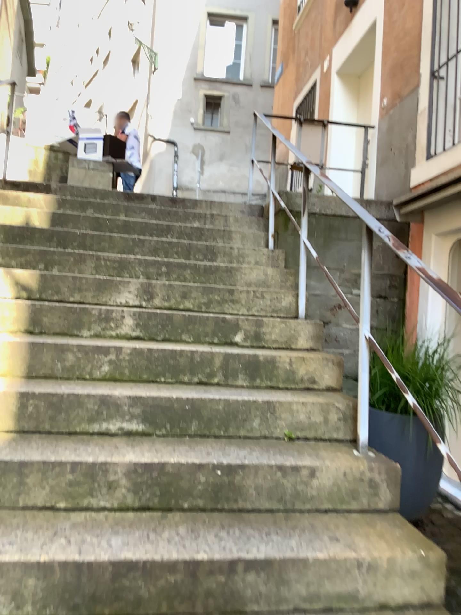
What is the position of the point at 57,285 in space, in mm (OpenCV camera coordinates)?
(-996, -114, 2920)

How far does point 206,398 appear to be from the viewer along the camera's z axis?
7.27ft

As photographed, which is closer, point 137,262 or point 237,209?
point 137,262

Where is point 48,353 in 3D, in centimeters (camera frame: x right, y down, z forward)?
(-83, 22, 231)

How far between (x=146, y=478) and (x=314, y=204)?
2.91 meters

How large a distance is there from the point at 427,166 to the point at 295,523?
320 centimetres

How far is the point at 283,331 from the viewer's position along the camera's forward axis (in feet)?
9.23

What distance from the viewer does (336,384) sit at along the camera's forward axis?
8.23ft

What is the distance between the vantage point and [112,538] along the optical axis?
152 centimetres

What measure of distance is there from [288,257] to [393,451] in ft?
5.45

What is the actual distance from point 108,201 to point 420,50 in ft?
9.63

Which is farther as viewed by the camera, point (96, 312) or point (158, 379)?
point (96, 312)

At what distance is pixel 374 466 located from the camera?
6.21 feet

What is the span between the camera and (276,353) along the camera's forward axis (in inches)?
103

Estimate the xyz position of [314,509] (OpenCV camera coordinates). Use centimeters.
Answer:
(30, 73, 182)

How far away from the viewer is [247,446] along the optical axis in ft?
6.57

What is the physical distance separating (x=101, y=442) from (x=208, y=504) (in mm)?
474

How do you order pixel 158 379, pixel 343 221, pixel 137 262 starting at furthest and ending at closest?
pixel 343 221 → pixel 137 262 → pixel 158 379

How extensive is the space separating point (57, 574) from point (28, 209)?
3252 millimetres

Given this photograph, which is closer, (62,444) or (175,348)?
(62,444)

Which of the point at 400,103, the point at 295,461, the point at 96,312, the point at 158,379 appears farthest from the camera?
the point at 400,103

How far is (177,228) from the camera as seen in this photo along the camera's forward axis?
13.1ft

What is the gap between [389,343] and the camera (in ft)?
10.4
